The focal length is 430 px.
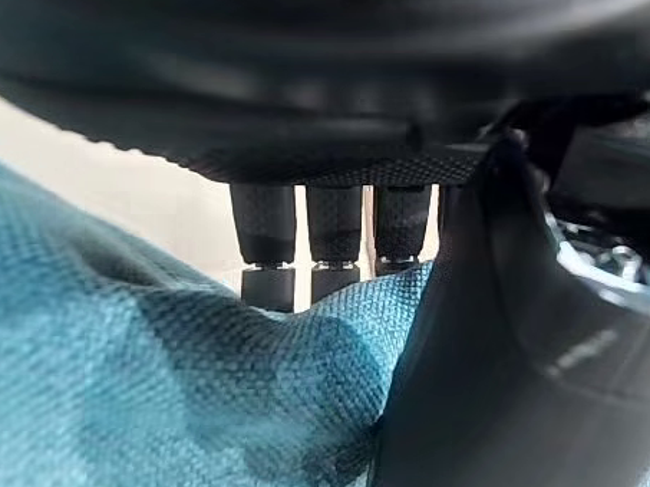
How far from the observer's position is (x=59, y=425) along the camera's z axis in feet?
0.275

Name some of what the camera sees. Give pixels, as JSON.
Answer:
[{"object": "cloth", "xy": [115, 387]}]

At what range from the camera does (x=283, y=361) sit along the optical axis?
0.279 feet

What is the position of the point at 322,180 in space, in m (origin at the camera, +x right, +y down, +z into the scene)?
(0.000, -0.013, 0.088)

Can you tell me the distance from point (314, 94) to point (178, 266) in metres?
0.064

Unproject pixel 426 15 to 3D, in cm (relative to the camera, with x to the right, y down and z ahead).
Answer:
(1.2, -2.7, 4.9)

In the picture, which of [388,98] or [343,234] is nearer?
[388,98]

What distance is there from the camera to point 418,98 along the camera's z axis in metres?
0.061

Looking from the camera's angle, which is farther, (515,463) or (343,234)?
(343,234)

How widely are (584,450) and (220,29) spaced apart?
7.6 centimetres

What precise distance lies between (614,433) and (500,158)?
0.043 m

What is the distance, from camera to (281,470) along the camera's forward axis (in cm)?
8.6

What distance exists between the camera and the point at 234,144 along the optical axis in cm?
7.6

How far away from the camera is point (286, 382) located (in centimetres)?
8.5

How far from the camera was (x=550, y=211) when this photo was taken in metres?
0.059

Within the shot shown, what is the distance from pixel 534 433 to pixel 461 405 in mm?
12

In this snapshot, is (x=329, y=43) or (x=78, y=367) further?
(x=78, y=367)

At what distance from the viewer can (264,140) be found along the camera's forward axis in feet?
0.238
